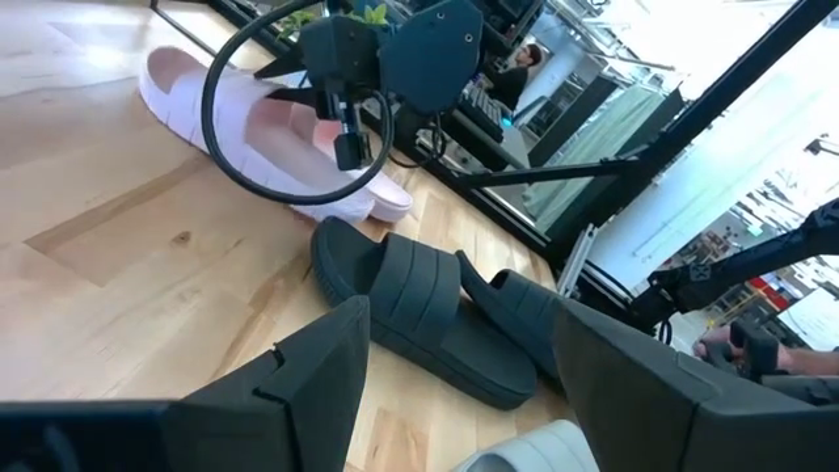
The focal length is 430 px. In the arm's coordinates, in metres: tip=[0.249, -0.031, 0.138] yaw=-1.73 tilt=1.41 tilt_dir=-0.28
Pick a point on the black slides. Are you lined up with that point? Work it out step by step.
Black slides: at (433, 307)
Spot straight below the gripper: below the image
Offset right in the image ≈ 0.081 m
Offset up in the image ≈ 0.169 m
Image right, in the arm's axes = (cos(yaw), sin(yaw)) = (cos(-1.73), sin(-1.73)) = (-0.159, -0.987)
Image up, in the arm's axes = (-sin(yaw), cos(yaw)) = (0.987, -0.159)
Move = offset right · image right + offset up · image up = 0.081 · (-0.159, -0.987) + 0.169 · (0.987, -0.159) = (0.154, -0.107) m
New position = tip + move = (0.249, -0.031) + (0.154, -0.107) = (0.403, -0.138) m
Length of the move = √(0.154² + (-0.107)²) = 0.188 m
Lined up (within 0.02 m)? 0.188 ≥ 0.02, so no
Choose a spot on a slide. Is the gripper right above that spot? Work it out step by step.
Slide: at (282, 138)
Spot straight below the gripper: below the image
Offset right in the image ≈ -0.087 m
Offset up in the image ≈ 0.334 m
Image right, in the arm's axes = (cos(yaw), sin(yaw)) = (cos(-1.73), sin(-1.73)) = (-0.159, -0.987)
Image up, in the arm's axes = (-sin(yaw), cos(yaw)) = (0.987, -0.159)
Move = offset right · image right + offset up · image up = -0.087 · (-0.159, -0.987) + 0.334 · (0.987, -0.159) = (0.343, 0.033) m
New position = tip + move = (0.249, -0.031) + (0.343, 0.033) = (0.592, 0.002) m
Length of the move = √(0.343² + 0.033²) = 0.345 m
Lined up (within 0.02 m)? 0.345 ≥ 0.02, so no
